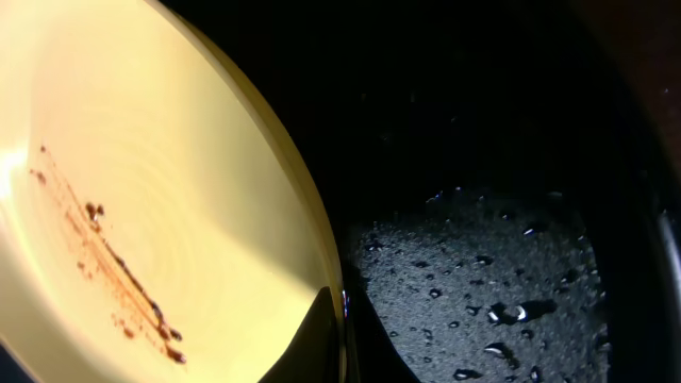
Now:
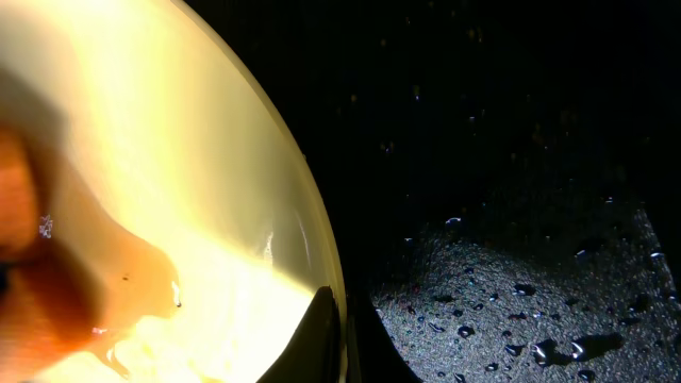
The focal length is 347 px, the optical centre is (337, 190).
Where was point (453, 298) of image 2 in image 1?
[427, 264]
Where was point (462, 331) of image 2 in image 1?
[432, 292]
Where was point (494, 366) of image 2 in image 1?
[456, 324]
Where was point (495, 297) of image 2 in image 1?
[460, 265]
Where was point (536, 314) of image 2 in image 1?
[492, 281]
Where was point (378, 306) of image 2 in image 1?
[366, 268]
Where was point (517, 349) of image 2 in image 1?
[475, 310]
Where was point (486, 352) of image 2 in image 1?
[451, 311]
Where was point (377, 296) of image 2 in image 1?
[366, 259]
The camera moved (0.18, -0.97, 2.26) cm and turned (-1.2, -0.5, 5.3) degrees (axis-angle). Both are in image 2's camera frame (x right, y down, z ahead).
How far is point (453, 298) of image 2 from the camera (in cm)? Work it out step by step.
In image 1: (427, 264)
Lens distortion: small
With the camera's turn undone = (427, 264) rotated by (1.2, 0.5, -5.3) degrees = (436, 248)
Parallax in y = 248 - 298 = -50 px
Pixels from centre = 248 - 190 = 58 px
Depth = (focal length × move down - pixels from centre × move ahead) / parallax = (347 × (-0.97) - 58 × 2.26) / (-50) = (-336.59 - 131.08) / (-50) = -467.67 / (-50) = 9.4 cm
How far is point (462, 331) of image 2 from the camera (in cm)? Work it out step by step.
In image 1: (432, 292)
Lens distortion: small
With the camera's turn undone = (432, 292) rotated by (1.2, 0.5, -5.3) degrees = (443, 275)
Parallax in y = 275 - 331 = -56 px
Pixels from centre = 275 - 190 = 85 px
Depth = (focal length × move down - pixels from centre × move ahead) / parallax = (347 × (-0.97) - 85 × 2.26) / (-56) = (-336.59 - 192.1) / (-56) = -528.69 / (-56) = 9.4 cm
